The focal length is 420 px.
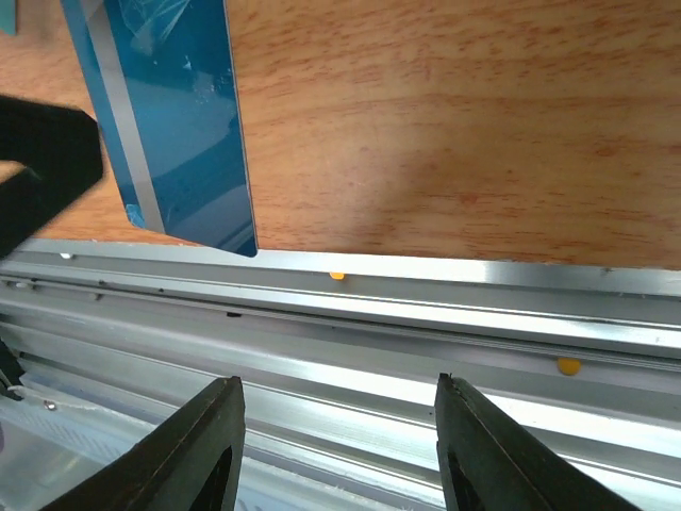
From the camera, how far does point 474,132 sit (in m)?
0.082

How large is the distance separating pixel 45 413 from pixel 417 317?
0.279 metres

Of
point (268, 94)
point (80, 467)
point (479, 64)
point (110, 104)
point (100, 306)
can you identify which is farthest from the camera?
point (80, 467)

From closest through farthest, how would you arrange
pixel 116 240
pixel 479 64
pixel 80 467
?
pixel 479 64, pixel 116 240, pixel 80 467

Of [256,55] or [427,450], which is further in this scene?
[427,450]

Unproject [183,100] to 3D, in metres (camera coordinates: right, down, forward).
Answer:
(-0.040, -0.040, 0.109)

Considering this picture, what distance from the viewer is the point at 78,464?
0.310m

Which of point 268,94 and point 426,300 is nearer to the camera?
point 268,94

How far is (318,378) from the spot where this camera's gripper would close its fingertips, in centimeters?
4.4

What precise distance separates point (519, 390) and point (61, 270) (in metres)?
0.228

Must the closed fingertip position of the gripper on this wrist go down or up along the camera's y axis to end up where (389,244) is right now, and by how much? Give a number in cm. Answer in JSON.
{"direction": "up", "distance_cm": 3.6}

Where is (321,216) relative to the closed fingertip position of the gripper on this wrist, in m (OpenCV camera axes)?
(-0.005, -0.043, 0.013)

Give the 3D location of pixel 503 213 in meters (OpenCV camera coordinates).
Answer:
(0.035, -0.008, 0.087)

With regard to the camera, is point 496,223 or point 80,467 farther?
point 80,467

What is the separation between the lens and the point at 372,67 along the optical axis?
8.4cm

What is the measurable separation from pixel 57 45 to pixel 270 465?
0.170m

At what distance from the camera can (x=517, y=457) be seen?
0.060 metres

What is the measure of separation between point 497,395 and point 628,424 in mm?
29

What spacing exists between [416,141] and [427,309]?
0.060 meters

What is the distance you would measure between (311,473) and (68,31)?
171mm

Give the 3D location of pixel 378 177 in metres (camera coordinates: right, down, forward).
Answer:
(0.009, -0.017, 0.096)

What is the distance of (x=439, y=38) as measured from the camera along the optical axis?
0.076m

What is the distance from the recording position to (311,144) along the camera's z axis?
0.325ft

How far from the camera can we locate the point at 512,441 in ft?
0.211

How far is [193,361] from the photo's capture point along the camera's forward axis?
0.171m

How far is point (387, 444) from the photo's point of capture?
5.45 inches

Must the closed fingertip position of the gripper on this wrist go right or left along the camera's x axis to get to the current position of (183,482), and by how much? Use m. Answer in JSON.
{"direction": "left", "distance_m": 0.025}
